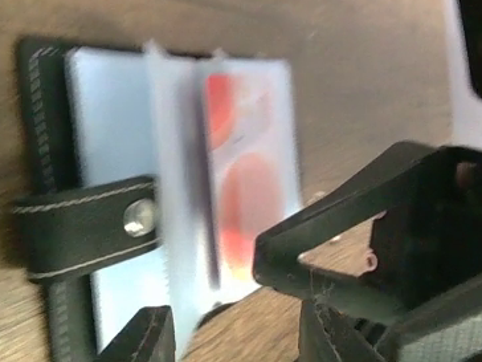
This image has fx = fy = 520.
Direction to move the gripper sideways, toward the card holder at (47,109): left.
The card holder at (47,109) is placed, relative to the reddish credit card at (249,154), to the left in this shot.
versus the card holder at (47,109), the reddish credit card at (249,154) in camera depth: farther
